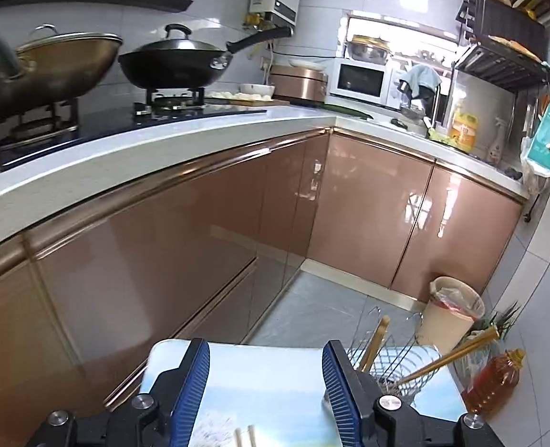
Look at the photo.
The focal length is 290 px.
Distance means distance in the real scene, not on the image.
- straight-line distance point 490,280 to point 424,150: 65.8cm
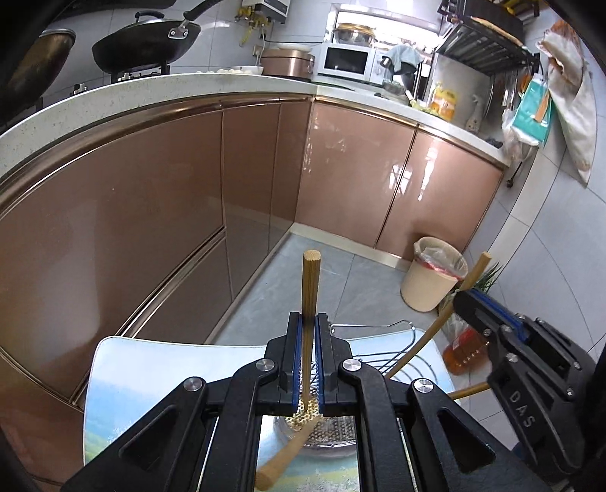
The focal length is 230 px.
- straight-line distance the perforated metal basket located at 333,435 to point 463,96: 160.9cm
